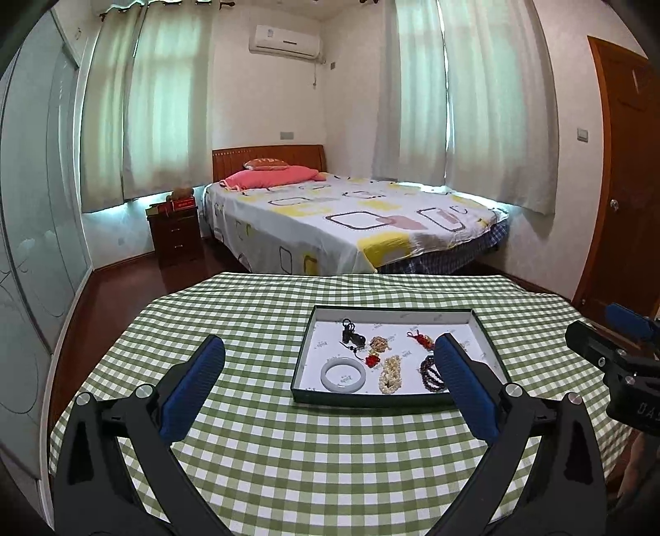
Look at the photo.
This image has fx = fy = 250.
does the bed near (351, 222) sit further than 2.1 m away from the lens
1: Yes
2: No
2: No
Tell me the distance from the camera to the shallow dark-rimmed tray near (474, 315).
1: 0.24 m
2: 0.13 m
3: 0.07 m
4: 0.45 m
4: 0.45 m
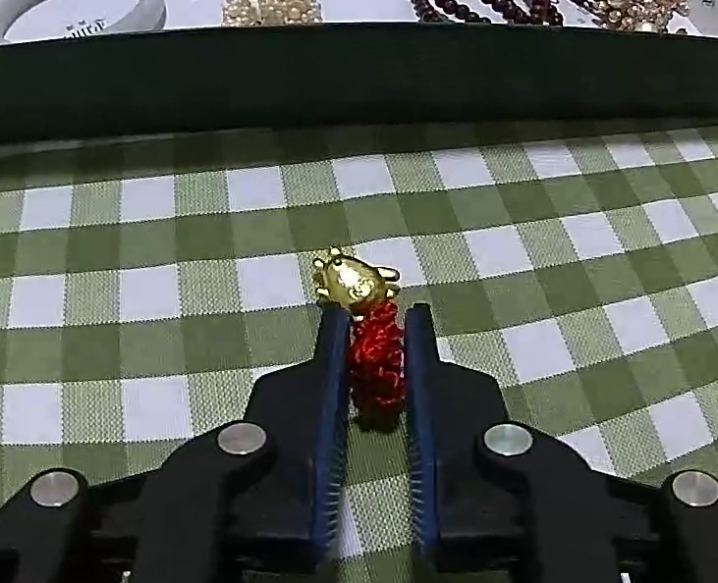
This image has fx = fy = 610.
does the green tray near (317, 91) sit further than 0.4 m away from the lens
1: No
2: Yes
1: No
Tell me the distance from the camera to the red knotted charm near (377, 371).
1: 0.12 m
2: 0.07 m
1: 0.12 m
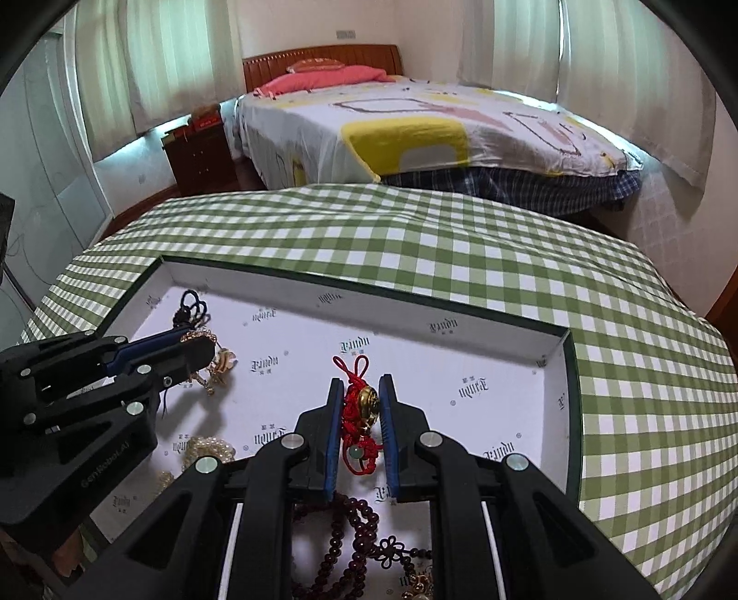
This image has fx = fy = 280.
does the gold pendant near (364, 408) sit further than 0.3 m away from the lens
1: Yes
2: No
2: No
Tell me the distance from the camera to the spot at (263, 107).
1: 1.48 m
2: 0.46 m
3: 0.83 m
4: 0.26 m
3: 0.83 m
